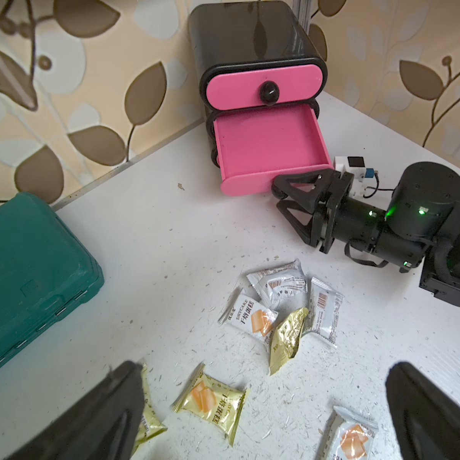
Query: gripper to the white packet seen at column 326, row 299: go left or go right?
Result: Right.
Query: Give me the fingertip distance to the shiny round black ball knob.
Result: About 14.7 inches.
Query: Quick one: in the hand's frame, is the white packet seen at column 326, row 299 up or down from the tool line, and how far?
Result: 6.3 inches down.
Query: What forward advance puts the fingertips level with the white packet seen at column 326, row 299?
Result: About 8.7 inches.
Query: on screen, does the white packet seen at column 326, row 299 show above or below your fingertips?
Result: Above.
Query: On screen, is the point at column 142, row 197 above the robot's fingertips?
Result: Yes.
